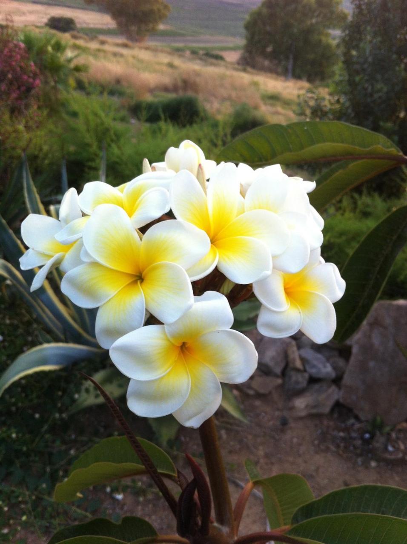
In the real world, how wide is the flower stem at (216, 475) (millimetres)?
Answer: 11 mm.
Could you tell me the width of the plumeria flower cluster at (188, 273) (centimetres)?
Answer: 16.9 cm.
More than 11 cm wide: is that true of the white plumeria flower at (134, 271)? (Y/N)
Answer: N.
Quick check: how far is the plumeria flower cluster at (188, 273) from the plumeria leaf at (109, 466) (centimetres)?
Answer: 18.4 cm.
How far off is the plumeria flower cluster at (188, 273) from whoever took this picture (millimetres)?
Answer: 345 mm.
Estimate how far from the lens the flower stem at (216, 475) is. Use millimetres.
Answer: 440 mm.
